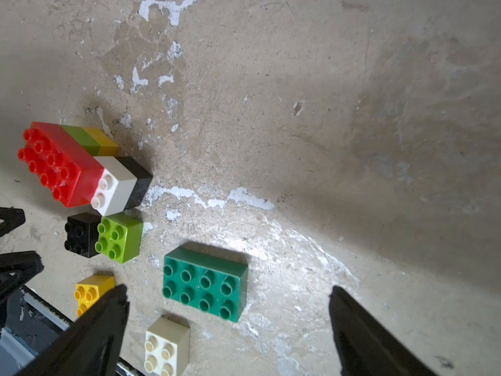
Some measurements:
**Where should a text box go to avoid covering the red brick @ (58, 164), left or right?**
right

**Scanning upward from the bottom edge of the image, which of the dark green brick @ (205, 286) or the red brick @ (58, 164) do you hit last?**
the red brick

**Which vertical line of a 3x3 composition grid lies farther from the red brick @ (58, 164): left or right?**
right

